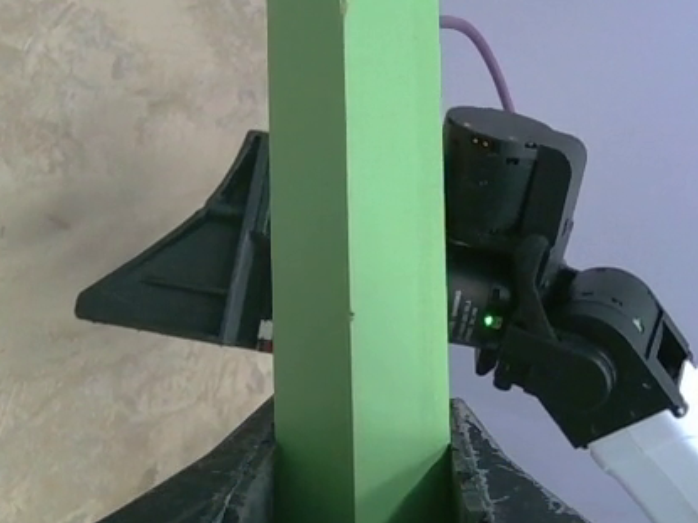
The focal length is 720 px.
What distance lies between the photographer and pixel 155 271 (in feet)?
1.13

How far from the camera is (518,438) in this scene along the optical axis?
0.74 meters

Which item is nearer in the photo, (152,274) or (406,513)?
(406,513)

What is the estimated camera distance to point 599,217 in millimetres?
631

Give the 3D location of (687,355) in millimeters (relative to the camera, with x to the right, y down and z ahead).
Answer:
(172, 48, 352)

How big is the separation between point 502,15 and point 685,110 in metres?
0.17

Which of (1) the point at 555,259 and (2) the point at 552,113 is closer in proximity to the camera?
(1) the point at 555,259

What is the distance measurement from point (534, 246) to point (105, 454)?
0.29 meters

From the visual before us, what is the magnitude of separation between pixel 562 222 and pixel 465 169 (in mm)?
52

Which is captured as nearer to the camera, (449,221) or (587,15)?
(449,221)

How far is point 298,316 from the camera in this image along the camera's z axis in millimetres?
109

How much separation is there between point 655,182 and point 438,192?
55.0cm

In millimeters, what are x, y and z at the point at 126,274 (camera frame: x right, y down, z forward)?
(-102, 7, 345)

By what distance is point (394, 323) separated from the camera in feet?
0.35

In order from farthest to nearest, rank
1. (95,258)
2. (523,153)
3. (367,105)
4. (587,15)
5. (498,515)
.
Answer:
(587,15)
(95,258)
(523,153)
(367,105)
(498,515)

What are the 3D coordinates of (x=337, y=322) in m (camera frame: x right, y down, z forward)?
(-0.001, 0.009, 0.104)

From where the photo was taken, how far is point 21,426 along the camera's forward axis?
0.41 meters

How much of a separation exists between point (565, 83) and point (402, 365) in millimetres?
565

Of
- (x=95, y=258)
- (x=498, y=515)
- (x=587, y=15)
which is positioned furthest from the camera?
(x=587, y=15)

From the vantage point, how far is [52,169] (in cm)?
43.3

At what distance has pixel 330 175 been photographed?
0.11 meters

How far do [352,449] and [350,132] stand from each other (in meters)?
0.04

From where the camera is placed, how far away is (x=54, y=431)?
16.65 inches
